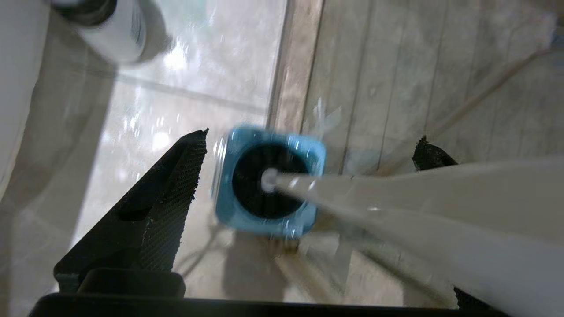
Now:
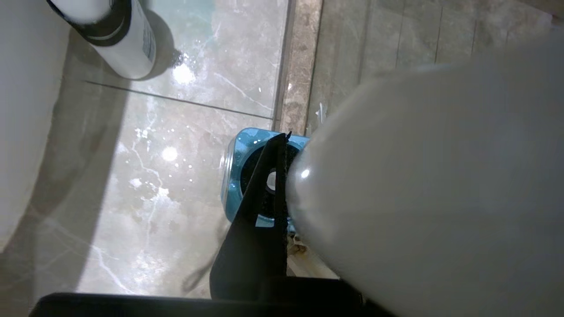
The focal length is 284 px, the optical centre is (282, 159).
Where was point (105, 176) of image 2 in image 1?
[88, 166]
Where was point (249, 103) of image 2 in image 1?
[244, 95]
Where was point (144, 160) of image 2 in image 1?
[131, 151]
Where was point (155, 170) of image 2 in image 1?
[142, 162]
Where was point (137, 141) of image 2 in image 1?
[124, 131]
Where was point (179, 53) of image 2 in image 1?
[171, 38]
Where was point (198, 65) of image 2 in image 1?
[191, 52]
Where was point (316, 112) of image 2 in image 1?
[314, 109]
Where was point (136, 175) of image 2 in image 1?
[121, 166]
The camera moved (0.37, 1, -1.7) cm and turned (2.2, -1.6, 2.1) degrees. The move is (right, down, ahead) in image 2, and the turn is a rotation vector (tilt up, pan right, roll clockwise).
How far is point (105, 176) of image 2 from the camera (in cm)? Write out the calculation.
Match in image 1: (88, 166)
Lens distortion: small
Without the rotation = (88, 166) rotated by (-2.2, 1.6, -2.1) degrees = (100, 184)
Shift in y = 184 - 176 = 8 px, too small to triangulate
Depth ≈ 40.9 cm
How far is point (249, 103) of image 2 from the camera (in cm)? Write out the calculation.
Match in image 1: (244, 95)
Lens distortion: small
Without the rotation = (244, 95) rotated by (-2.2, 1.6, -2.1) degrees = (250, 108)
Shift in y = 108 - 103 = 5 px, too small to triangulate
Depth ≈ 46.6 cm
